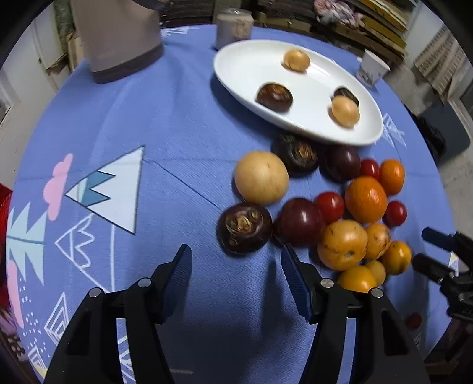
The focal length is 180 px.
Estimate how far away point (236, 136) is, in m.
0.18
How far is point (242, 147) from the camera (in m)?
0.17
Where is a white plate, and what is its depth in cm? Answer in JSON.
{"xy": [244, 66], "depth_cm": 22.2}
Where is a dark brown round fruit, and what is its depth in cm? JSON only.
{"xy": [299, 157], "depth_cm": 15.5}
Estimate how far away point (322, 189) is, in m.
0.17
